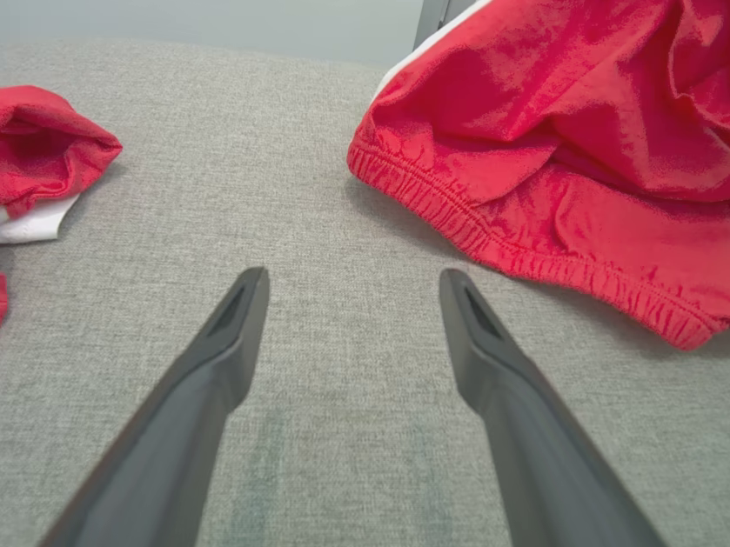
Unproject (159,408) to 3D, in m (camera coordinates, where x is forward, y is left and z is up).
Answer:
(0.067, 0.033, -0.022)

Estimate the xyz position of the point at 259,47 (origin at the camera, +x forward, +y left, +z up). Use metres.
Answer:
(0.615, 0.157, 0.342)

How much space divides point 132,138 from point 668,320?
273mm

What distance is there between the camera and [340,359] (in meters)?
0.160

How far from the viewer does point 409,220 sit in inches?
8.47

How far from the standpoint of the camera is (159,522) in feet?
0.188

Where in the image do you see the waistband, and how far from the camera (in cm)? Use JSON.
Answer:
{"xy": [520, 254], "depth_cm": 20.1}

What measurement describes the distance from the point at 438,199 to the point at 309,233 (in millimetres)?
61

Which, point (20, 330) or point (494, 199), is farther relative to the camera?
point (494, 199)

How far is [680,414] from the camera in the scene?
171 millimetres

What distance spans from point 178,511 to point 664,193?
0.262 meters

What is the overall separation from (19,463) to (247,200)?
0.443 feet

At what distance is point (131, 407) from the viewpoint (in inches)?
5.36

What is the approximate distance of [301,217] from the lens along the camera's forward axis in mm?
204

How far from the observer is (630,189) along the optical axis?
23.2 cm

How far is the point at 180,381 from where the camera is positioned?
0.234 ft

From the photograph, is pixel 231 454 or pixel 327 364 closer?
pixel 231 454

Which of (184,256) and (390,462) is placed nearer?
(390,462)
